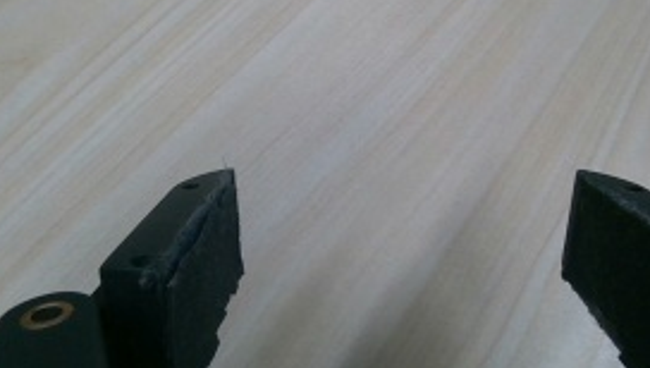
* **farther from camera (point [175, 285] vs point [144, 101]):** Point [144, 101].
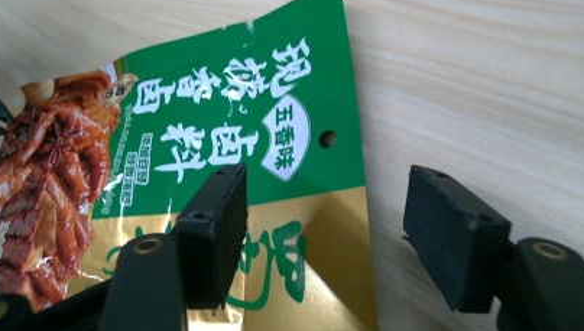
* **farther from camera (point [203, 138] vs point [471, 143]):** Point [203, 138].
